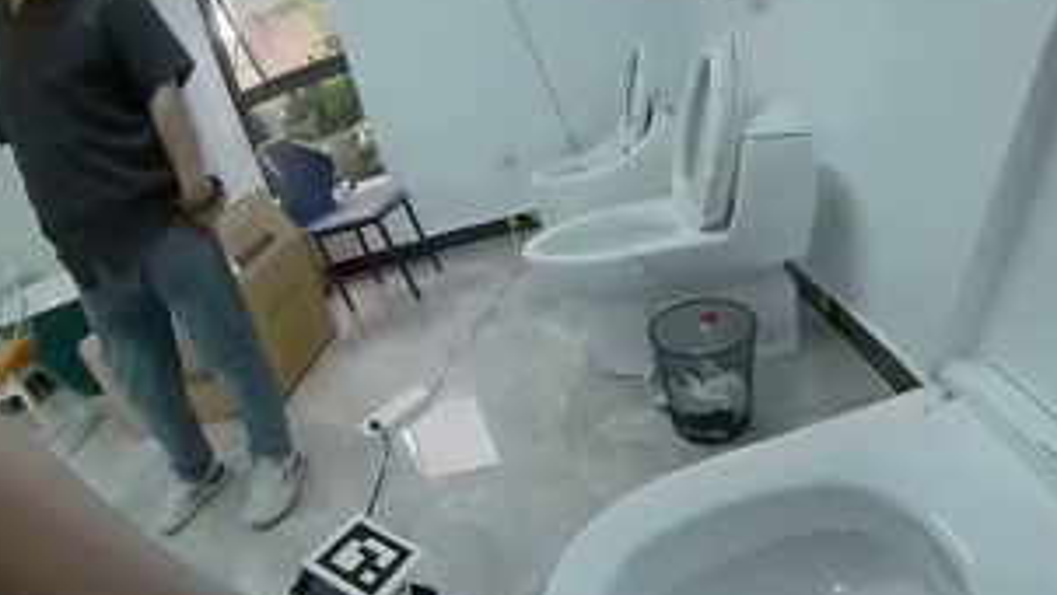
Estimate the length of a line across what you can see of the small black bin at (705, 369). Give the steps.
True size ≈ 20.9 cm
Edge pixels: (656, 371), (754, 371)
Apparent size = 754 - 656 = 98 px
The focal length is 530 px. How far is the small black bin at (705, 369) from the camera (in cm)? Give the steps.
Depth = focal length · true size / apparent size = 530 · 20.9 / 98 = 113.0 cm
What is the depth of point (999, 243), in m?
0.472
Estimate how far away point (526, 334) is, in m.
1.808
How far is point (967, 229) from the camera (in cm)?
84.7
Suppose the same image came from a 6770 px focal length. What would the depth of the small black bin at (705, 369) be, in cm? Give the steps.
Depth = focal length · true size / apparent size = 6770 · 20.9 / 98 = 1443.8 cm
